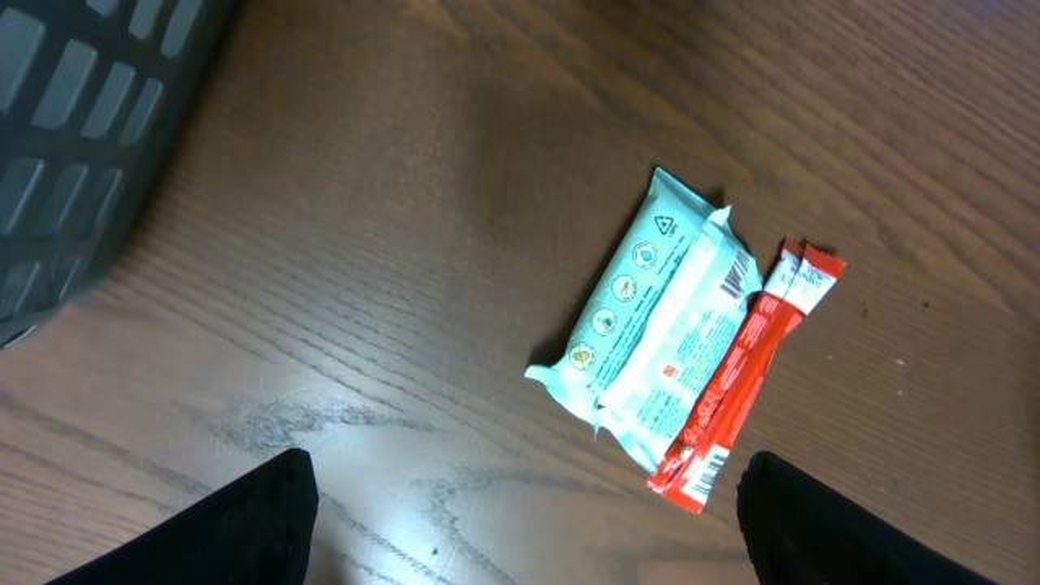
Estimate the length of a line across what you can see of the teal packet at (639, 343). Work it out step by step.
Real size ≈ 12.9 cm
Edge pixels: (589, 423), (728, 206)
Size in pixels = sqrt((728 - 589)^2 + (423 - 206)^2) = 258 px
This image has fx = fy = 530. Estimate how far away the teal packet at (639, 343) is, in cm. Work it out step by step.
Depth = focal length * real size / size in pixels = 530 * 12.9 / 258 = 26.5 cm
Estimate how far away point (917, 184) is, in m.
0.289
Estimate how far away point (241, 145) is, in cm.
24.6
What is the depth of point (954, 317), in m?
0.300
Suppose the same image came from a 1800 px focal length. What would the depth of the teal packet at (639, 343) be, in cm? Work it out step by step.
Depth = focal length * real size / size in pixels = 1800 * 12.9 / 258 = 90.0 cm
